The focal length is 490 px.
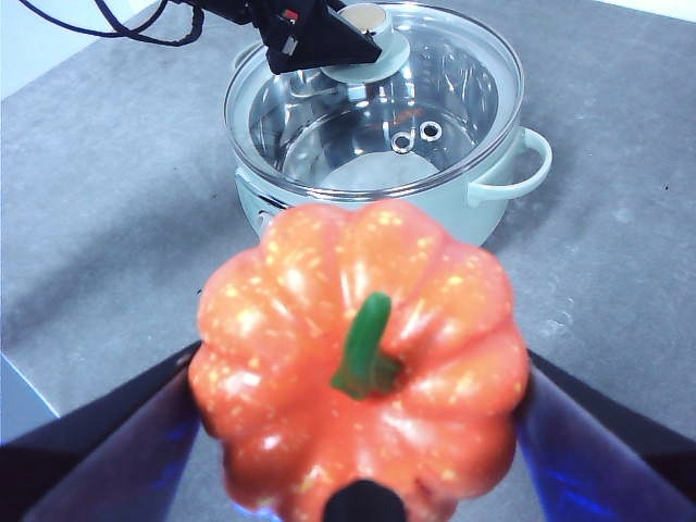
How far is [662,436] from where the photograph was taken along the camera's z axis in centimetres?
7.1

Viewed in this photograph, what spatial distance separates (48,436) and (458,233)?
0.35 metres

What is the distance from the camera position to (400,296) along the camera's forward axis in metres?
0.09

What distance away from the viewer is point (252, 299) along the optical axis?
0.309ft

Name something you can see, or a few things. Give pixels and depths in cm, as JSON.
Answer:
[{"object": "orange speckled pumpkin", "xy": [435, 327], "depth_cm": 9.2}, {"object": "pot", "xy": [468, 218], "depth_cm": 38.0}]

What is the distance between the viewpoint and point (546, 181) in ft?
1.65

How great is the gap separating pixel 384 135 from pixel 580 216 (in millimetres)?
210

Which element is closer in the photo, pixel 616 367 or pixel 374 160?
pixel 616 367

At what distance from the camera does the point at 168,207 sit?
0.54 m

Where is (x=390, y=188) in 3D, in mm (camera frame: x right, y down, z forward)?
(24, -49, 336)

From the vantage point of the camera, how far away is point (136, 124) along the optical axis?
62.5 centimetres

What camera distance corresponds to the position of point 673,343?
391 millimetres

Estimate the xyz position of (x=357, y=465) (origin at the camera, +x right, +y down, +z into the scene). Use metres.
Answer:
(0.000, 0.037, 0.087)

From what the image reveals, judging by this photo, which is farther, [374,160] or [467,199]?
[374,160]

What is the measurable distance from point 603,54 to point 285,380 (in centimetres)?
66.5

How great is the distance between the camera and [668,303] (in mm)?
410

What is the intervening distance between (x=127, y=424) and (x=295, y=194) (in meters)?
0.28

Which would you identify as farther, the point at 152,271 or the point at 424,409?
the point at 152,271
